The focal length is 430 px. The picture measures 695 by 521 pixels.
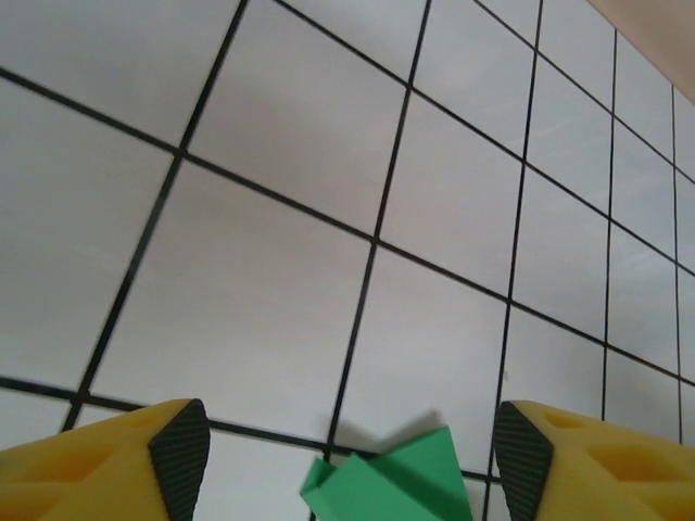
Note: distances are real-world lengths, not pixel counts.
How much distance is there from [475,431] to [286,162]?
0.171 meters

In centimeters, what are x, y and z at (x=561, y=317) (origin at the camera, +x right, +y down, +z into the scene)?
(14.3, 3.6, 28.2)

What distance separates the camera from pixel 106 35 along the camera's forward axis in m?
0.172

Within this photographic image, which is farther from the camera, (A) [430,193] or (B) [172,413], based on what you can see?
(A) [430,193]

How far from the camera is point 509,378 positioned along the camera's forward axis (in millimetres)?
249

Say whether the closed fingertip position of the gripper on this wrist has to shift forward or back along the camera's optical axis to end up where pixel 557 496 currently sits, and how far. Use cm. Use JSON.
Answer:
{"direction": "back", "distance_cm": 2.5}

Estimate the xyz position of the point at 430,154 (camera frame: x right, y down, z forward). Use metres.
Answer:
(0.049, -0.063, 0.249)

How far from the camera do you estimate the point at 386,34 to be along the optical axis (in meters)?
0.249

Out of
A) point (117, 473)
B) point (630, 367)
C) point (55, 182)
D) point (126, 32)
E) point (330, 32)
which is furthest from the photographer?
point (630, 367)

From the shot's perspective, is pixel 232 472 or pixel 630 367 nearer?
pixel 232 472

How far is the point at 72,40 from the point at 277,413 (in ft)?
0.554

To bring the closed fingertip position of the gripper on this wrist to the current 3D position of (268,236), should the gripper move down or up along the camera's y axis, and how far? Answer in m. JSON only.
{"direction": "up", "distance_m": 0.046}

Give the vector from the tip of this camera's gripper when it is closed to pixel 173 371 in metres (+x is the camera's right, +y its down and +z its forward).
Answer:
(-0.067, 0.007, 0.069)

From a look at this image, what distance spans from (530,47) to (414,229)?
19.9 cm

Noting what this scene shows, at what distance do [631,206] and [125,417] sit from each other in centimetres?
39.6

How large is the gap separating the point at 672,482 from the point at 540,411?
2.3cm

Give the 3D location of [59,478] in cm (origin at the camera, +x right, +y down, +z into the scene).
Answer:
(-4.5, 3.4, 6.8)

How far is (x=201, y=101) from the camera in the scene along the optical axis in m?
0.187

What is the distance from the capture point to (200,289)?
0.567 ft

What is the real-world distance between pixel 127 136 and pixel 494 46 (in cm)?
25.1

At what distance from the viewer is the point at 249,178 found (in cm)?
19.2

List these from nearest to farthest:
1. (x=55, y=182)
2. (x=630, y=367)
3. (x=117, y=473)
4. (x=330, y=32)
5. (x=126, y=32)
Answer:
1. (x=117, y=473)
2. (x=55, y=182)
3. (x=126, y=32)
4. (x=330, y=32)
5. (x=630, y=367)

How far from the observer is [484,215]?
262mm

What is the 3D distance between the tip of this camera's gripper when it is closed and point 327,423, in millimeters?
103

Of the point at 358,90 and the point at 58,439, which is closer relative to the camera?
the point at 58,439

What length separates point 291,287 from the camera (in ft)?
0.631

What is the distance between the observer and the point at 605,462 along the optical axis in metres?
0.070
